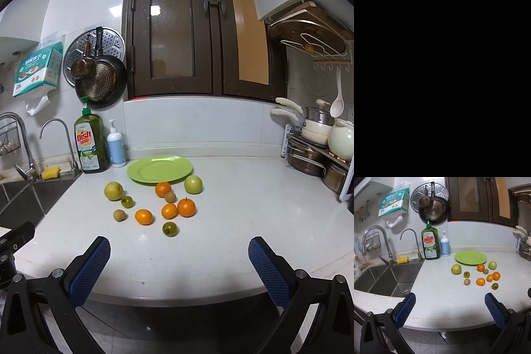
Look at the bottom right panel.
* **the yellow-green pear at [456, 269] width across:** 5.1 cm
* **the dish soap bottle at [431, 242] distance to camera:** 51.1 cm
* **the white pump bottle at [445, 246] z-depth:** 56.6 cm
